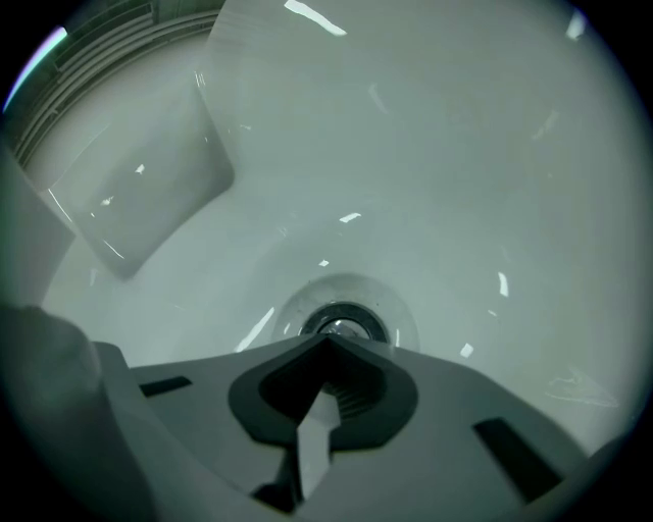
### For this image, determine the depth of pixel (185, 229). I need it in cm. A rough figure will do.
Somewhere near 32cm.

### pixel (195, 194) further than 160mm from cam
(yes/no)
Yes.

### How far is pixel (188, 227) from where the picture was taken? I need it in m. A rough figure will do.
The depth is 0.33m.

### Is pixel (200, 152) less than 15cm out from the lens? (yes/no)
No.

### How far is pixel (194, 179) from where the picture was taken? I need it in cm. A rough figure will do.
Depth: 34cm.

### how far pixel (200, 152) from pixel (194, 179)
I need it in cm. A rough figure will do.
Roughly 8cm.

